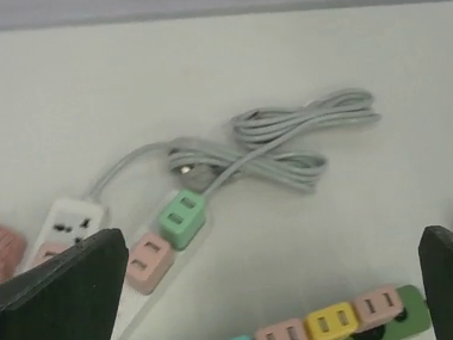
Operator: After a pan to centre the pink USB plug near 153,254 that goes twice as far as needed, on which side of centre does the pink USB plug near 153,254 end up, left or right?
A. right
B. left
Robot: A
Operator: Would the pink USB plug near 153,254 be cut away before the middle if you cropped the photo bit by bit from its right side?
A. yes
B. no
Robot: B
